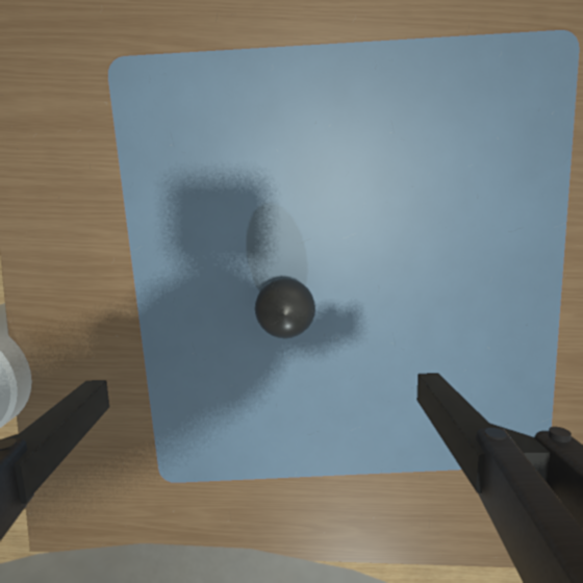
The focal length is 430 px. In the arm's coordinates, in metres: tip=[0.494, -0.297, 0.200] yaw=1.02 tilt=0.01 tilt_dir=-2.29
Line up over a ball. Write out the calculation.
Ball: pixel (284, 308)
Going straight down, the gripper lands at: (277, 298)
Error right in the image ~ 0.005 m
Error up in the image ~ -0.005 m
Image right, in the arm's axes = (cos(yaw), sin(yaw)) = (cos(1.02), sin(1.02)) = (0.523, 0.852)
Image up, in the arm's axes = (-sin(yaw), cos(yaw)) = (-0.852, 0.523)
Move = error right * image right + error up * image up = 0.005 * (0.523, 0.852) + (-0.005) * (-0.852, 0.523) = (0.007, 0.002) m
New position = tip + move = (0.494, -0.297) + (0.007, 0.002) = (0.501, -0.295) m
Distance to move = sqrt(0.007**2 + 0.002**2) = 0.007 m
Lined up before moving (within 0.02 m)? 0.007 < 0.02, so yes
